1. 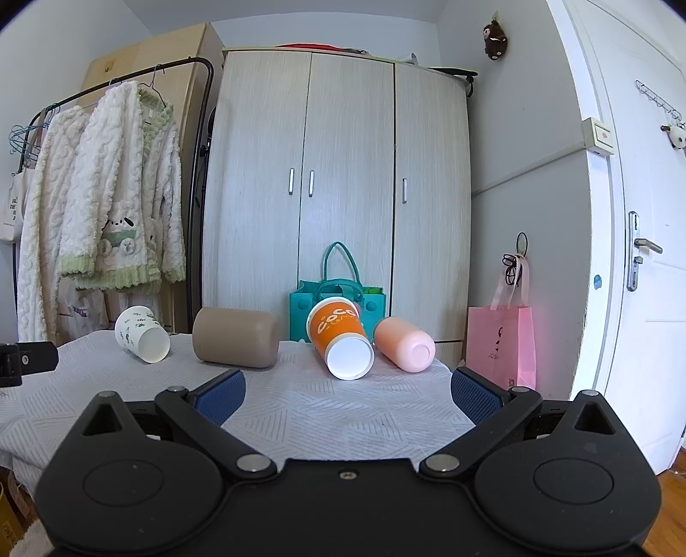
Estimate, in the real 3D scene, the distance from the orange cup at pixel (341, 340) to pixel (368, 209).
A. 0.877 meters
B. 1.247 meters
A
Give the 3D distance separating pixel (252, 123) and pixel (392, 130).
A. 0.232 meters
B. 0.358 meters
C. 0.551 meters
C
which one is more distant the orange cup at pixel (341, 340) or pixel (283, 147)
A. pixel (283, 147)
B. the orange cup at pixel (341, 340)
A
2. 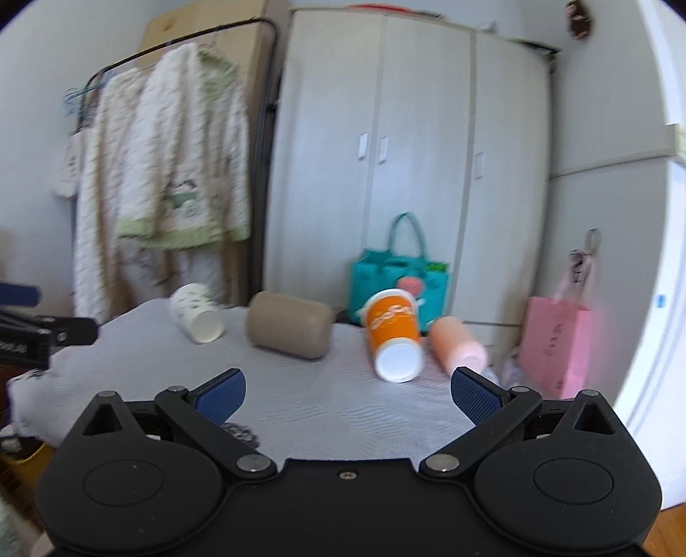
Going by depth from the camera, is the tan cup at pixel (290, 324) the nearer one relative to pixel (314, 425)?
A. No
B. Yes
A
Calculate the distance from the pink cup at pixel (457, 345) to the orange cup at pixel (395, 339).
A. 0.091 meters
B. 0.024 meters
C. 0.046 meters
A
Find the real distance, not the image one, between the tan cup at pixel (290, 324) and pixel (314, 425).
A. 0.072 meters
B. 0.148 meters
B
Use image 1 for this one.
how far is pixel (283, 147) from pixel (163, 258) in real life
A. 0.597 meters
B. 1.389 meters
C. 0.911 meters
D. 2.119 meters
A
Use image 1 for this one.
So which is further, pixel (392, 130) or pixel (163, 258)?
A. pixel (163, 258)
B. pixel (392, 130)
B
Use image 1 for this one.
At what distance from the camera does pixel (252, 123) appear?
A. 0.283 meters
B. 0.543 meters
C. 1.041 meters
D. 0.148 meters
C
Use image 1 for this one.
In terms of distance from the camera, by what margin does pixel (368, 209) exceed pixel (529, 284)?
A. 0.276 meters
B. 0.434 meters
A
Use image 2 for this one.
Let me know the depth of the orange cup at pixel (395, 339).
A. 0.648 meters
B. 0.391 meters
B
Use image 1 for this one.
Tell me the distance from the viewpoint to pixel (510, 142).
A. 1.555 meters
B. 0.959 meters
B
